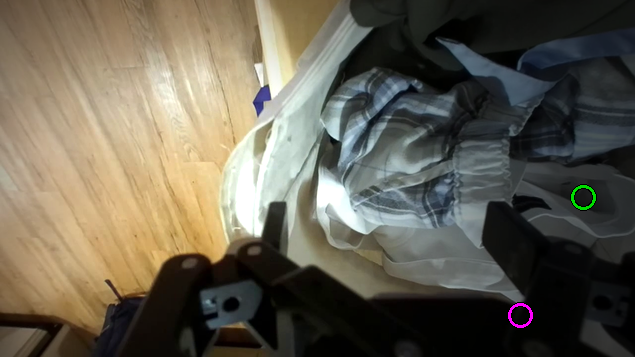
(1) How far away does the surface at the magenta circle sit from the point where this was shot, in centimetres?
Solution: Roughly 7.8 cm.
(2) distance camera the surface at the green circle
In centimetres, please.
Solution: Maybe 36.2 cm.
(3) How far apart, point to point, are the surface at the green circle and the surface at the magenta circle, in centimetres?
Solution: Best guess: 35.8 cm.
